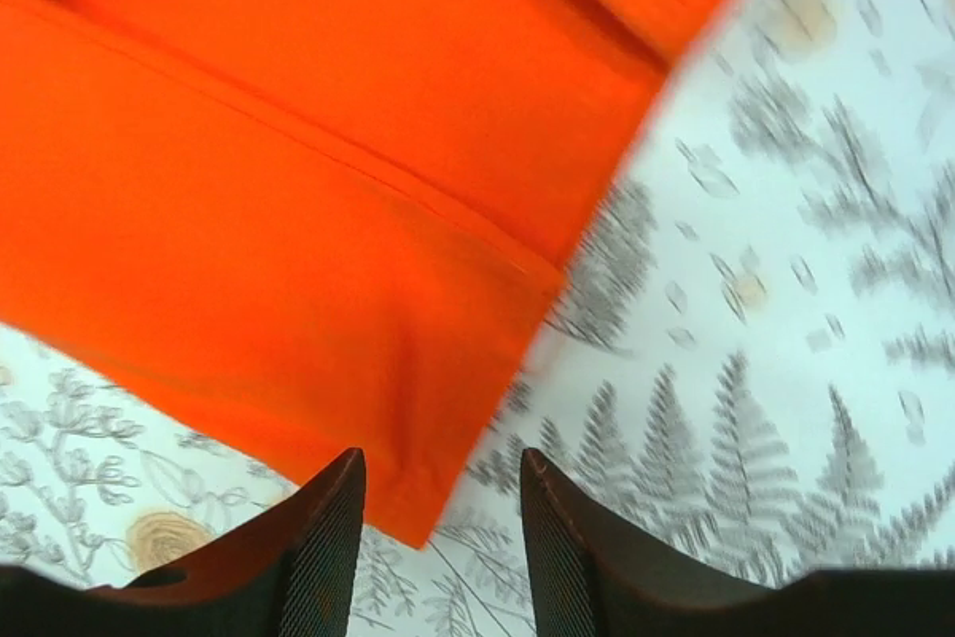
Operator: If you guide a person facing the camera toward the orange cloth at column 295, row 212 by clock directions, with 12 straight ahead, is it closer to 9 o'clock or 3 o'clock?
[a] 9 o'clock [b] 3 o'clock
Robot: b
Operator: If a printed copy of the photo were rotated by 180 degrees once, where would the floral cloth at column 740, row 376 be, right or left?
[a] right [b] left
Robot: b
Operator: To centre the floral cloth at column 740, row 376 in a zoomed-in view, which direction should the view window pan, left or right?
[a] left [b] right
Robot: b
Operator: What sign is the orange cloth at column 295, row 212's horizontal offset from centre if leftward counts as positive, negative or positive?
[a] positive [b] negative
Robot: a
